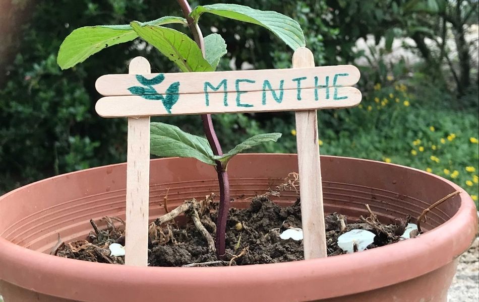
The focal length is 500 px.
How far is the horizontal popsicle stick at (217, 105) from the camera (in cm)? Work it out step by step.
Edges: (94, 107), (361, 97)
Physical size ~ 11.5 cm
Size in pixels = sqrt((361 - 94)**2 + (107 - 97)**2) = 267 px
Depth = focal length * physical size / size in pixels = 500 * 11.5 / 267 = 21.5 cm
